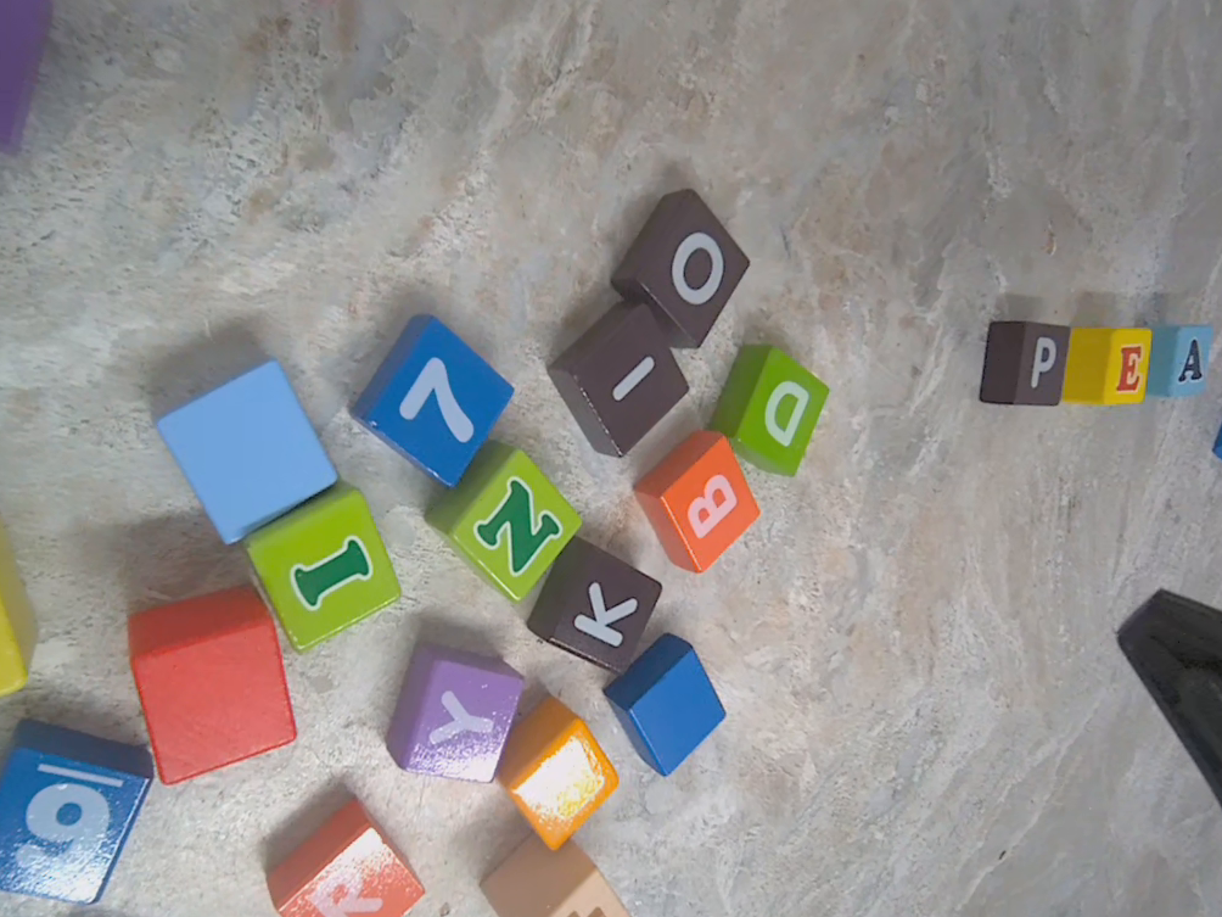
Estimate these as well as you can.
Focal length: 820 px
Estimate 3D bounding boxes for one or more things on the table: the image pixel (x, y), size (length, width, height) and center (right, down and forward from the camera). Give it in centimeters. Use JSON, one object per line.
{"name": "green block", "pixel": [504, 515], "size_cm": [3.1, 2.7, 1.9], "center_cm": [-3.0, 1.5, 21.7]}
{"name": "orange block", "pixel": [554, 769], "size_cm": [2.9, 2.8, 1.9], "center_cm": [-1.9, 8.5, 23.6]}

